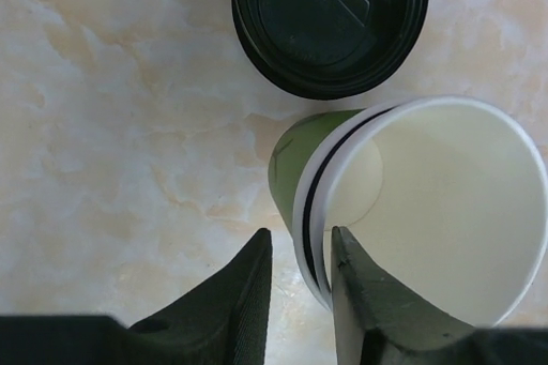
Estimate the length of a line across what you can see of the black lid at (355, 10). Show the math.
Actual size: about 9.3 cm
Edge pixels: (232, 10), (426, 10)
Size in the image = 426 - 232 = 194 px
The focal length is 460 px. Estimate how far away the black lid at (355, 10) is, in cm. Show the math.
Depth = focal length * actual size / size in the image = 460 * 9.3 / 194 = 22.1 cm
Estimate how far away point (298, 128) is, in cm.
24.9
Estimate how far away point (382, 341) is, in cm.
6.3
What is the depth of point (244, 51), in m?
0.224
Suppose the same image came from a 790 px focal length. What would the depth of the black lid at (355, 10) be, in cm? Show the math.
Depth = focal length * actual size / size in the image = 790 * 9.3 / 194 = 37.9 cm
